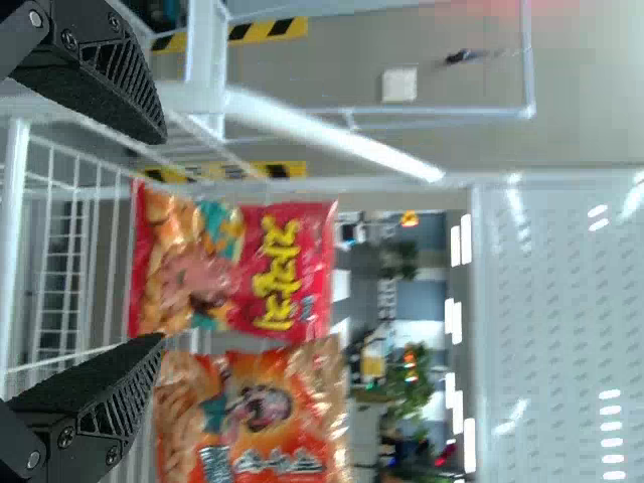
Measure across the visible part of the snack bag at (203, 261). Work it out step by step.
Real span ≈ 21.1 cm
Edges: (134, 259), (331, 266)
Span in pixels = sqrt((331 - 134)^2 + (266 - 259)^2) = 197 px
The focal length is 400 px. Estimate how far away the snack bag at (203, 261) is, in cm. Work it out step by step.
Distance from the camera = focal length * real span / span in pixels = 400 * 21.1 / 197 = 42.8 cm
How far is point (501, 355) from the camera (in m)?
0.43
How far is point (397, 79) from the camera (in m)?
1.51
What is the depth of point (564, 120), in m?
1.37
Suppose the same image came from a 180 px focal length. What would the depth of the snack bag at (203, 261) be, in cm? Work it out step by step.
Distance from the camera = focal length * real span / span in pixels = 180 * 21.1 / 197 = 19.3 cm
